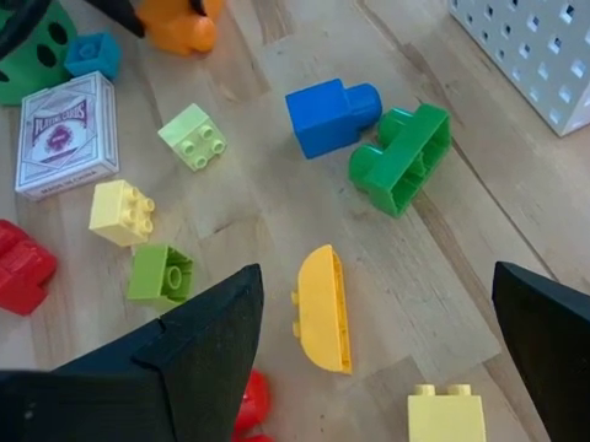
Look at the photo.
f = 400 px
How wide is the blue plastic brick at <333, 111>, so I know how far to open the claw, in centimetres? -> 5.8 cm
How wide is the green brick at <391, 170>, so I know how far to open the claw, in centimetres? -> 4.1 cm
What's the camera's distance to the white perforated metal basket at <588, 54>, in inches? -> 7.8 in
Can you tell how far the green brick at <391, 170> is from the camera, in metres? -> 0.225 m
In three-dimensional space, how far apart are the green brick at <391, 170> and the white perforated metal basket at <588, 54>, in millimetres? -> 114 mm
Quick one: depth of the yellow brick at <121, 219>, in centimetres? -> 24.2 cm
